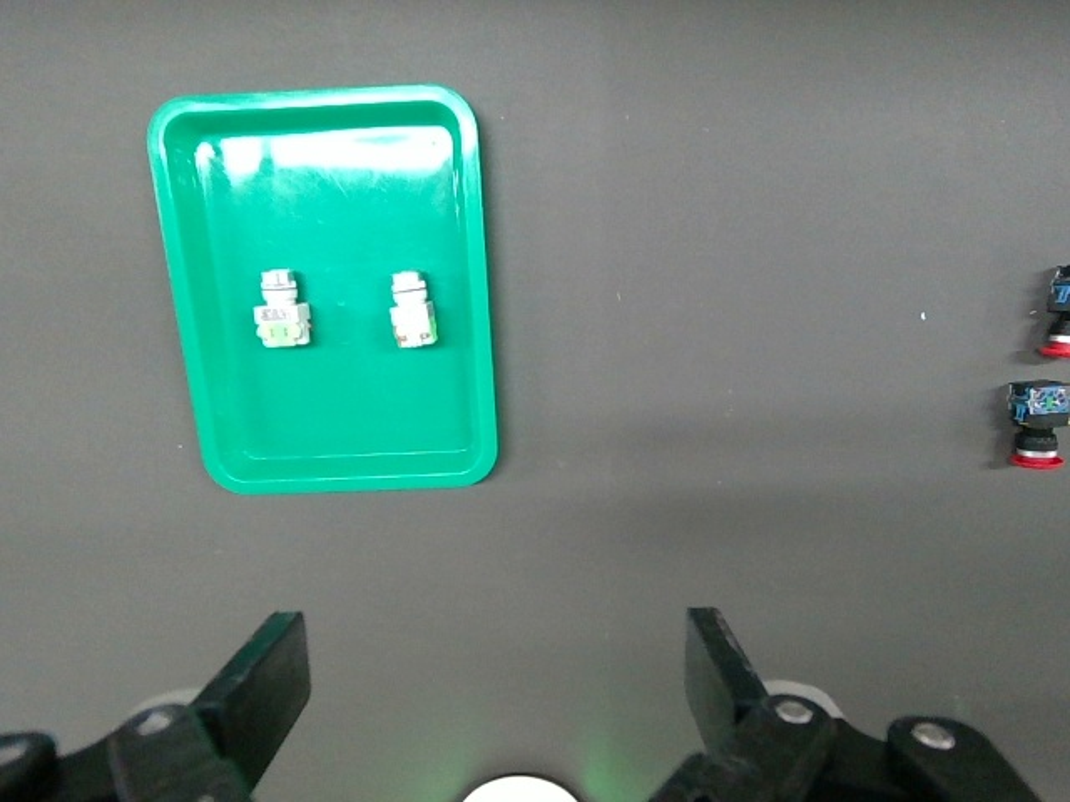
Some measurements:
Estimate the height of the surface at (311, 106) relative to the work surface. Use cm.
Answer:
2.0 cm.
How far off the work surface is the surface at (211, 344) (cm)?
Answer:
1.7 cm.
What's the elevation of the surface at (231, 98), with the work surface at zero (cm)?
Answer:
1.9 cm.
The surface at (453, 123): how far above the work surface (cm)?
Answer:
2.0 cm.
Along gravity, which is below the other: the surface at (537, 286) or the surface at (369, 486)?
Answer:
The surface at (537, 286).
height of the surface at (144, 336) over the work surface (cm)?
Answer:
0.0 cm.
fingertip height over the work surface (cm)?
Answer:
42.5 cm.
